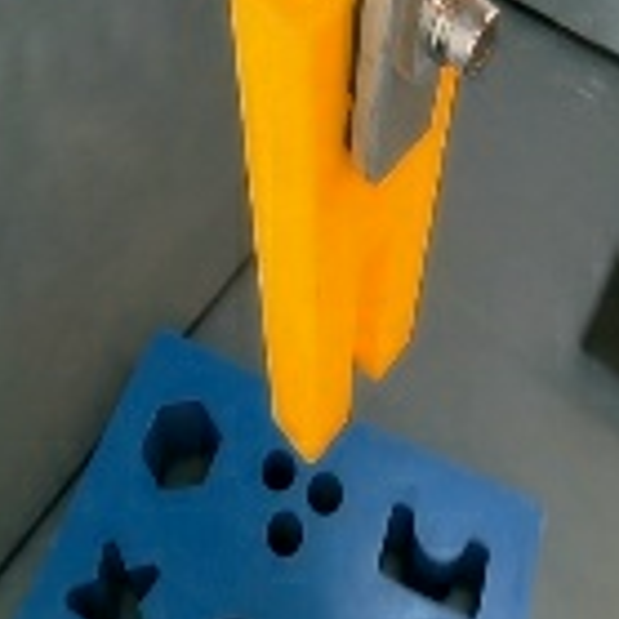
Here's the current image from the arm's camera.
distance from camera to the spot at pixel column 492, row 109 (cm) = 58
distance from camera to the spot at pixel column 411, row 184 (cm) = 18
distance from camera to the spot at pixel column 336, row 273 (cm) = 17
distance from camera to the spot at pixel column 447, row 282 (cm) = 50
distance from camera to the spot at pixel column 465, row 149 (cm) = 56
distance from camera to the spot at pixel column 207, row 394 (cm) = 40
